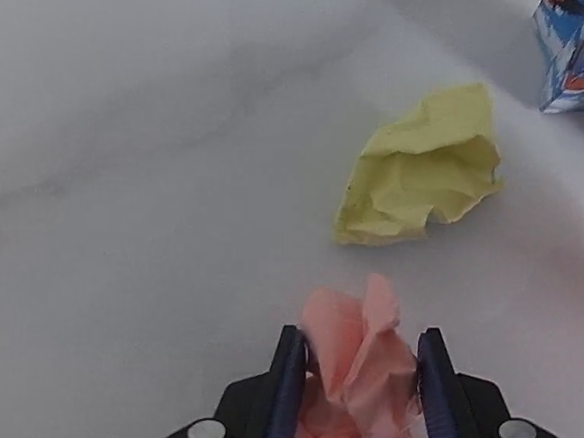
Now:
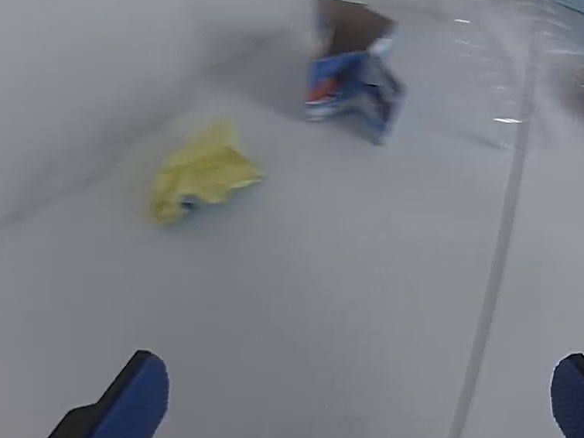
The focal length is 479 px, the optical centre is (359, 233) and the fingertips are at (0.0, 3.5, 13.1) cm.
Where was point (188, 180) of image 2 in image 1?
[398, 175]
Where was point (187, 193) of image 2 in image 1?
[425, 205]
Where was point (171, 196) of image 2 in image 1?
[377, 199]
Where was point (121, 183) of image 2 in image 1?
[259, 153]
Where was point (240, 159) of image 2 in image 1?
[484, 156]
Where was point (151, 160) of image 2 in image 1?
[313, 126]
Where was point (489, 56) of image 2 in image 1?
out of view
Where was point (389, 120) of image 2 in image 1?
out of view
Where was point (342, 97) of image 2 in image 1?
out of view
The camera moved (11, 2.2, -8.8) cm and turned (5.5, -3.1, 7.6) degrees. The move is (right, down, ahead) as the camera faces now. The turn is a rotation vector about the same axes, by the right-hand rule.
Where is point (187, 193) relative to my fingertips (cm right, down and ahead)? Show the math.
Same point in image 1: (425, 205)
Lens distortion: small
Without the rotation = (425, 205) rotated by (-5.5, 3.1, -7.6) degrees = (450, 241)
Disparity in x = 450 - 187 = 263 px
Pixels from centre = 450 - 359 = 91 px
Depth = (focal length * move right - pixels from centre * move ahead) / disparity = (479 * 11 - 91 * (-8.8)) / 263 = (5269 - (-800.8)) / 263 = 6069.8 / 263 = 23.1 cm
Right of the camera ~ -8.7 cm
Down from the camera ~ -2.0 cm
Offset = (right, down, depth) - fingertips = (-8.7, -2.0, 23.1) - (0.0, 3.5, 13.1) = (-8.7, -5.5, 10.0) cm
If I closed now, would that point be between the fingertips? no
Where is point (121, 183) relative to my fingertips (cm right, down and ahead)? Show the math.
Same point in image 1: (259, 153)
Lens distortion: too large to triangulate
Depth by eye ~ 24.9 cm
Right of the camera ~ -13.6 cm
Down from the camera ~ -2.9 cm
Offset = (right, down, depth) - fingertips = (-13.6, -2.9, 24.9) - (0.0, 3.5, 13.1) = (-13.6, -6.4, 11.8) cm
If I closed now, would that point be between the fingertips? no
